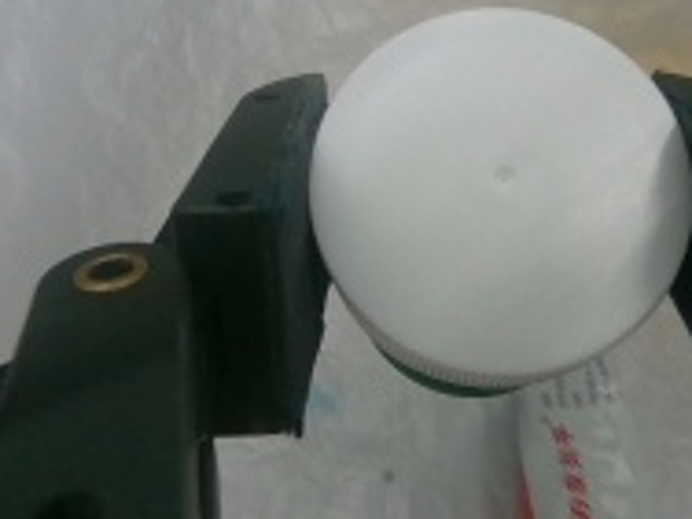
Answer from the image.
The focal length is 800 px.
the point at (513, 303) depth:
2.9 in
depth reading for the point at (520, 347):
2.9 in
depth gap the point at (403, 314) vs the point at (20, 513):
1.1 in
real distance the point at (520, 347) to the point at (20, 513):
1.7 in
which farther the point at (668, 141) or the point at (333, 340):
The point at (333, 340)
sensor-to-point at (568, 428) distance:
5.7 in
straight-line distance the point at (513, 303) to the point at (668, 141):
0.9 in
